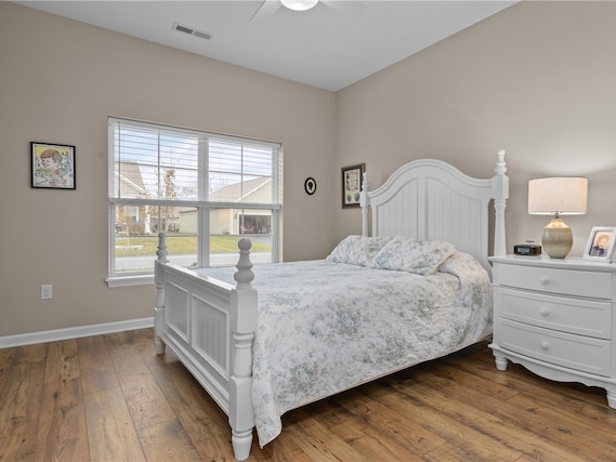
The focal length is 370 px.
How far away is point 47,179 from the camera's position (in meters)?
3.24

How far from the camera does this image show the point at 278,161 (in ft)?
15.1

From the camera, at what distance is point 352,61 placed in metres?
4.02

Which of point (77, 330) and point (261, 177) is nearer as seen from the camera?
point (77, 330)

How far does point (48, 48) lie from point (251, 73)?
1909mm

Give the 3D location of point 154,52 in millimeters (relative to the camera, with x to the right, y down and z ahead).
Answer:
(-1513, -1764, 3698)

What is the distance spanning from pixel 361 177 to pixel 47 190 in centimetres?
317

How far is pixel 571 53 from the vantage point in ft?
8.55

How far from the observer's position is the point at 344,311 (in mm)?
2046

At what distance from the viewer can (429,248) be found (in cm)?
284

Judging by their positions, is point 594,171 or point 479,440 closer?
point 479,440

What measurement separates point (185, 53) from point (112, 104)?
0.93m

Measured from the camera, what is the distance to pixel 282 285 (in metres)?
2.26

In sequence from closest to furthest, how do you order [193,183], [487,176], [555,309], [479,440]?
[479,440] → [555,309] → [487,176] → [193,183]

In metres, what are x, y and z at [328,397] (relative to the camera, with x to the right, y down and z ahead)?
(0.13, 1.00, 2.21)

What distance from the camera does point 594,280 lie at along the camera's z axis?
2.05m

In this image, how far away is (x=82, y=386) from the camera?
236 cm

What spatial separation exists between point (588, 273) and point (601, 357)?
0.48 m

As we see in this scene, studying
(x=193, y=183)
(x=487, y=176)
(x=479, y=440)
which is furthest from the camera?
(x=193, y=183)

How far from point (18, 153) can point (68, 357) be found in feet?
5.66

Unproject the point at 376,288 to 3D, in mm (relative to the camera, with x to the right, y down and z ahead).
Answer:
(420, 351, 2244)

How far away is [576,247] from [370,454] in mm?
2100

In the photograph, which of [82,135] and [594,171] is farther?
[82,135]
